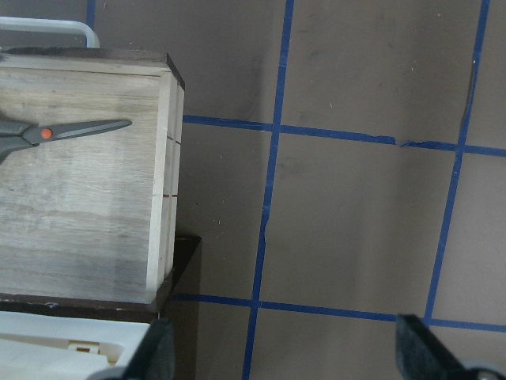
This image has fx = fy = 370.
[request] From the gripper's perspective, how far above or below its aim is the scissors at (18, 136)?
[reply] 3.6 inches up
[request] Sideways, where's the scissors at (18, 136) compared to the fingertips?
[reply] 9.7 inches to the left
[request] Along the gripper's forward direction, how far do the fingertips have left to the scissors at (18, 136)?
[reply] around 8.1 inches
